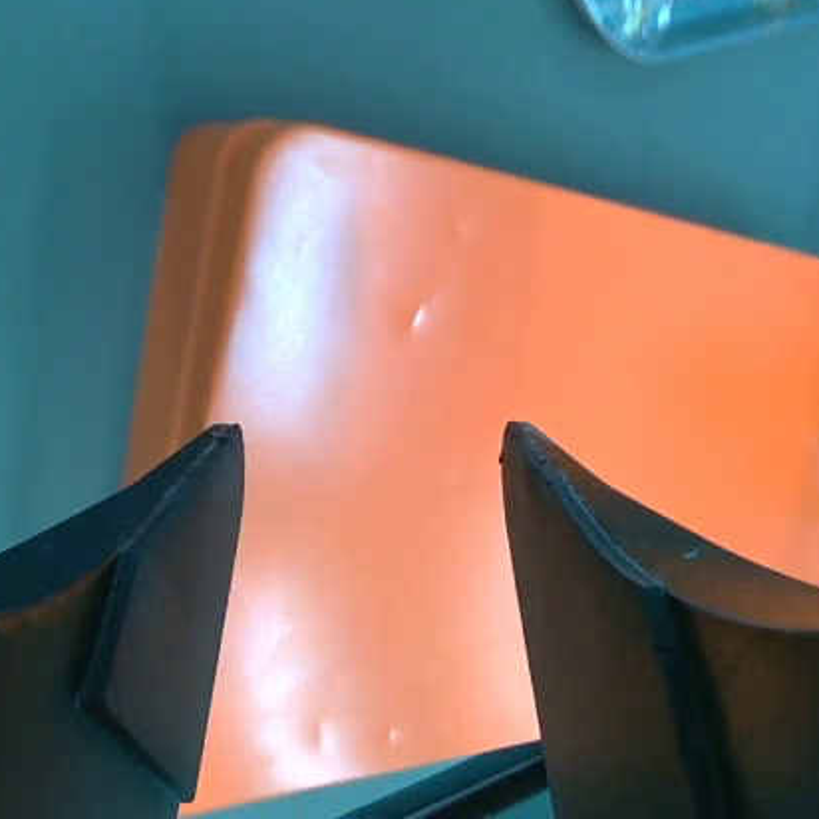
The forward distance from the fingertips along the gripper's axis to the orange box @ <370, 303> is 65mm.
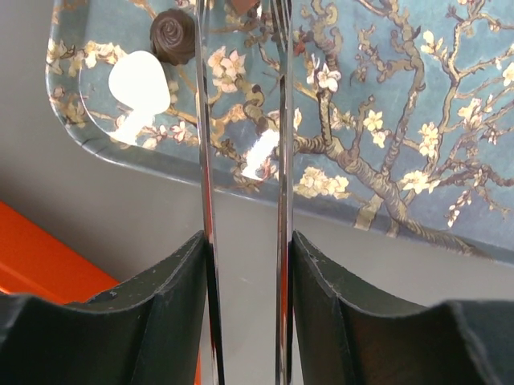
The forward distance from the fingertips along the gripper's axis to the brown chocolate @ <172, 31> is 100mm.
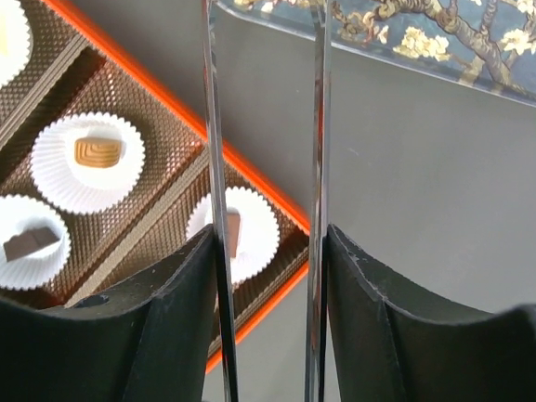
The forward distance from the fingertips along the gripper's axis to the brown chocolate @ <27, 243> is 55mm.
